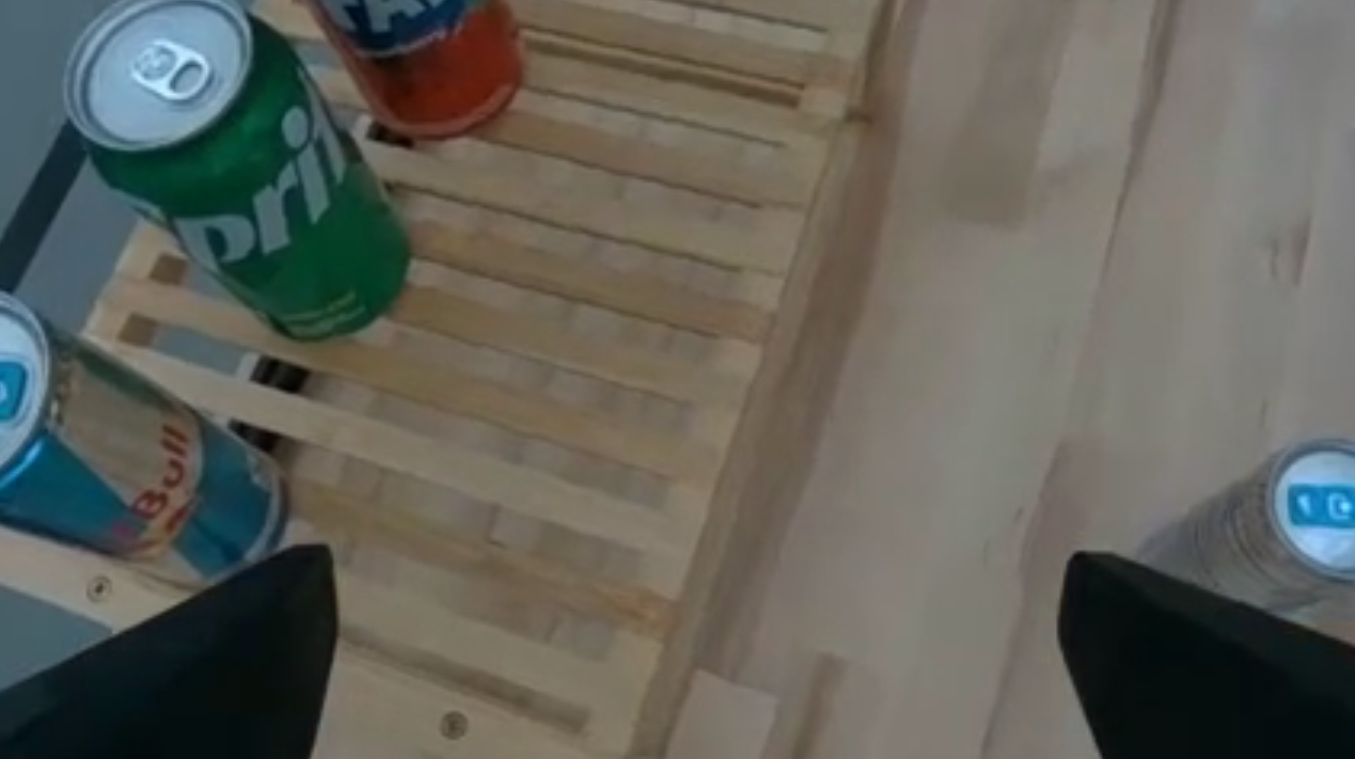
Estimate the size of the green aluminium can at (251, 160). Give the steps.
True size ≈ 12.5 cm
Opposite edges: (93, 20), (400, 293)
Size in the image = sqrt((400 - 93)^2 + (293 - 20)^2) = 411 px
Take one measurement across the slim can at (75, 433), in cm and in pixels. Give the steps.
True size ≈ 4.8 cm
Opposite edges: (42, 533), (102, 354)
Size in the image = sqrt((102 - 42)^2 + (533 - 354)^2) = 189 px
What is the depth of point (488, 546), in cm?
35.2
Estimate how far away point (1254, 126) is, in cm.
54.8
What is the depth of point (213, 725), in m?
0.079
